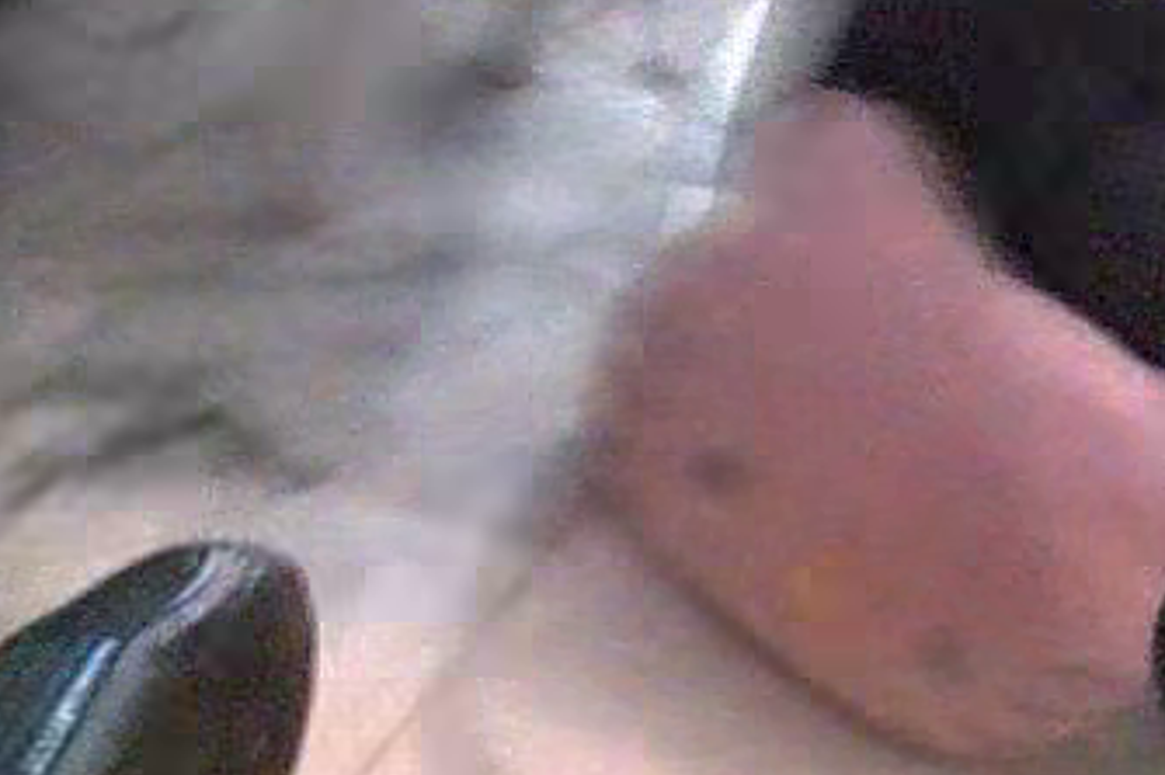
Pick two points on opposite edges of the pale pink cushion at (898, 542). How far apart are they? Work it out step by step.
True size ≈ 28.8 cm
Endpoints: (799, 673), (1072, 313)
Size in pixels = √((1072 - 799)² + (673 - 313)²) = 452 px
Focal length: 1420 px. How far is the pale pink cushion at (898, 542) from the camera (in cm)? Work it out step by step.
Distance = focal length · true size / size in pixels = 1420 · 28.8 / 452 = 90.5 cm
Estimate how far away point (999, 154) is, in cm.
84.6
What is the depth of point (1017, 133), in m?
0.84
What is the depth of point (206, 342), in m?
0.92
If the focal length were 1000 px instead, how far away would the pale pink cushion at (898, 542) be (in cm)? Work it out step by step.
Distance = focal length · true size / size in pixels = 1000 · 28.8 / 452 = 63.7 cm
